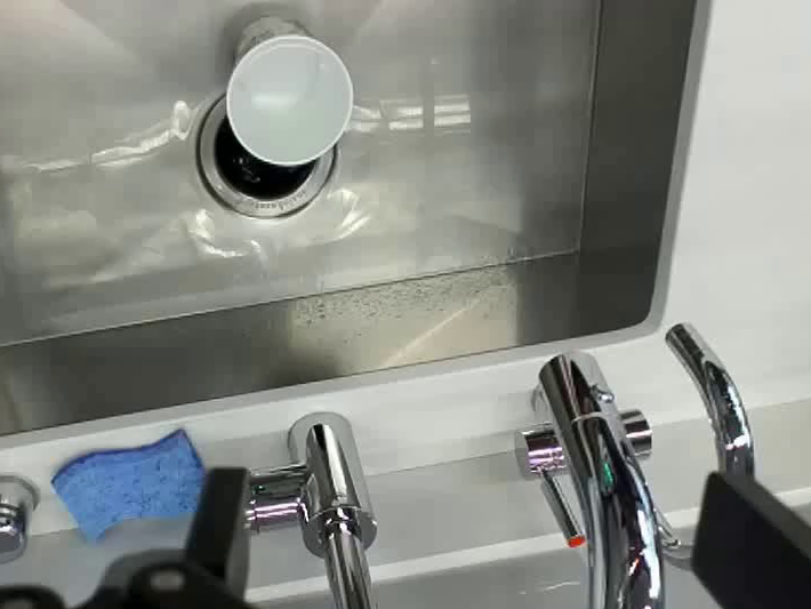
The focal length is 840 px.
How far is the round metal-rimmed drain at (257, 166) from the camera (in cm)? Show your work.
Actual size ≈ 11.3 cm
Opposite edges: (197, 141), (318, 193)
Size in the image = sqrt((318 - 197)^2 + (193 - 141)^2) = 132 px
Distance = focal length * actual size / size in the image = 840 * 11.3 / 132 = 71.9 cm
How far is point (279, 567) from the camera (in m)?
0.645
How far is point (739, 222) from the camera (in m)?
0.624
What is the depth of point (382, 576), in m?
0.657
